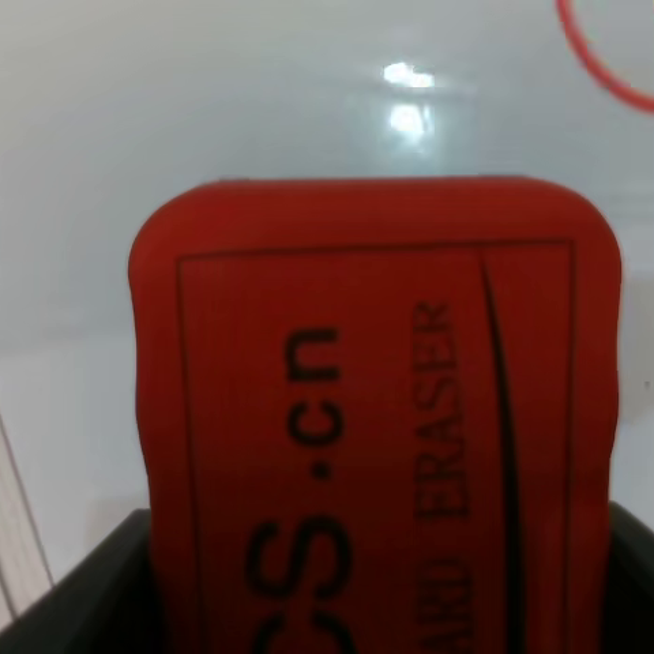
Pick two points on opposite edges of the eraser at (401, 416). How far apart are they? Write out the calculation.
Actual size ≈ 5.6 cm
Edges: (138, 416), (616, 416)
Size in pixels = 616 − 138 = 478 px
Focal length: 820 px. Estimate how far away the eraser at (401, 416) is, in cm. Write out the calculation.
Distance from the camera = focal length × actual size ÷ size in pixels = 820 × 5.6 ÷ 478 = 9.6 cm
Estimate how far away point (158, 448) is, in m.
0.096
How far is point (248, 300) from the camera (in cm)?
9.3
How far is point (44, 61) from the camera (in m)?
0.163
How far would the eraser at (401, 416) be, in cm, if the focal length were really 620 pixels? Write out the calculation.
Distance from the camera = focal length × actual size ÷ size in pixels = 620 × 5.6 ÷ 478 = 7.3 cm
